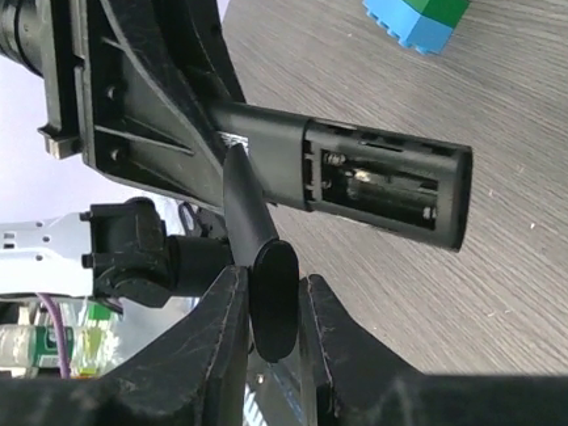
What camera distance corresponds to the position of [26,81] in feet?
2.388

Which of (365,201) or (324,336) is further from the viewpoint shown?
(365,201)

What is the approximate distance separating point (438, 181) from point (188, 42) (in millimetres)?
131

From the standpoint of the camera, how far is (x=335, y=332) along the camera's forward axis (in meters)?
0.095

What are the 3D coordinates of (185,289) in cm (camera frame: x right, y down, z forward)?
(-9.5, 7.3, 55.0)

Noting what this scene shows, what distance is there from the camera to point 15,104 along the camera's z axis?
73.5 cm

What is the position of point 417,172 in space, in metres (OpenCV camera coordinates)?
(0.045, -0.014, 0.191)

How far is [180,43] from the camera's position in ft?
0.831

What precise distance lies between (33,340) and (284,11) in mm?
595

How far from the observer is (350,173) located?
207 millimetres

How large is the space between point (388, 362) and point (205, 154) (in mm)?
168

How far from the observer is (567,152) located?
29.6cm

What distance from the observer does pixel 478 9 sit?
358 mm

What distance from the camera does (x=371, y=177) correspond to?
20.2 centimetres

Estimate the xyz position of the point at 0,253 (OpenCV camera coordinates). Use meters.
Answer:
(-0.235, 0.033, 0.468)

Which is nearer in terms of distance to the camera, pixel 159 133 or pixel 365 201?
pixel 365 201

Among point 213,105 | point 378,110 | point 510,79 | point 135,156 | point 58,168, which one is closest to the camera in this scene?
point 213,105

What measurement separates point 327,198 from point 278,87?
363 millimetres

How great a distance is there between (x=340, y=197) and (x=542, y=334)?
0.158m

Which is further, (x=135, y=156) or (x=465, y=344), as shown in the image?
(x=465, y=344)

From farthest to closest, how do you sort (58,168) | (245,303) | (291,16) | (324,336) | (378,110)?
1. (58,168)
2. (291,16)
3. (378,110)
4. (245,303)
5. (324,336)

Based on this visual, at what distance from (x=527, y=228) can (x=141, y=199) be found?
35.7 cm

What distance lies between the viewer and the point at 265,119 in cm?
22.5
